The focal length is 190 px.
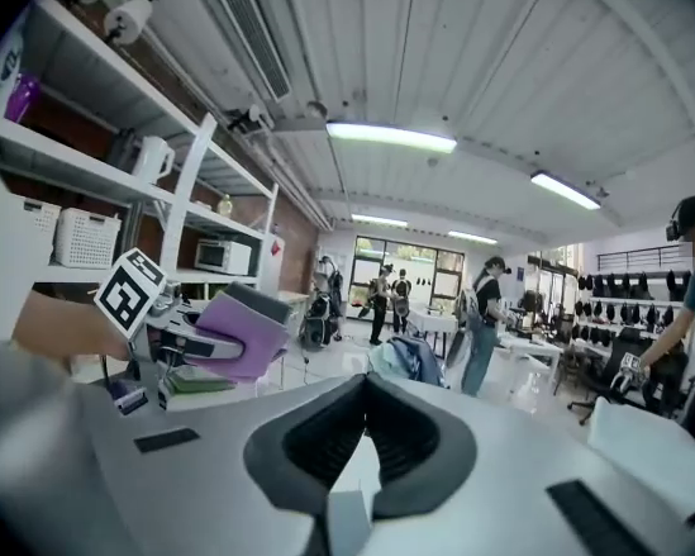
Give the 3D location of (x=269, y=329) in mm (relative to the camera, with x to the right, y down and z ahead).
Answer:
(-111, 72, 258)

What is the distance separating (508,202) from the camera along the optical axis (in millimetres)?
2437

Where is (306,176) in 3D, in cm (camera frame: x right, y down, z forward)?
(-76.1, -183.3, 325.3)

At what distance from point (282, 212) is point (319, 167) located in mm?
1038

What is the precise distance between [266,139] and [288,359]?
103.84 inches

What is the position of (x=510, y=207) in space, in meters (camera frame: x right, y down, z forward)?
(2.825, -1.276, 2.551)

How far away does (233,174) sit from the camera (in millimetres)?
1394

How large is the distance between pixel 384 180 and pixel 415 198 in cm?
76.4

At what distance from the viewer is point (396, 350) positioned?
40.56 inches

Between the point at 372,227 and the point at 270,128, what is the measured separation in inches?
125.36

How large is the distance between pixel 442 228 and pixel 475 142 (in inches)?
98.94

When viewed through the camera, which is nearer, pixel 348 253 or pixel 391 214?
pixel 391 214

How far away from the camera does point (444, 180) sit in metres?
2.497

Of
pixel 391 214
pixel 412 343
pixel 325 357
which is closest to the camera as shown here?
pixel 412 343

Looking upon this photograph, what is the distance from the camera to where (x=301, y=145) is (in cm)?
235.0

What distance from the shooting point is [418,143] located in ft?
4.885

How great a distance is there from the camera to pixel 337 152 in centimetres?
243.7

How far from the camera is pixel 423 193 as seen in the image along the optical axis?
3.047 metres

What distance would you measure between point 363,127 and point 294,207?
103.94 inches

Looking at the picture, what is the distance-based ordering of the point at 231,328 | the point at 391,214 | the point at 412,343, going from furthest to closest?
1. the point at 391,214
2. the point at 412,343
3. the point at 231,328

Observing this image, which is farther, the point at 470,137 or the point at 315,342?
the point at 315,342

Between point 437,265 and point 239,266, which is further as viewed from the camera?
point 437,265

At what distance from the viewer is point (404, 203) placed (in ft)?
11.530
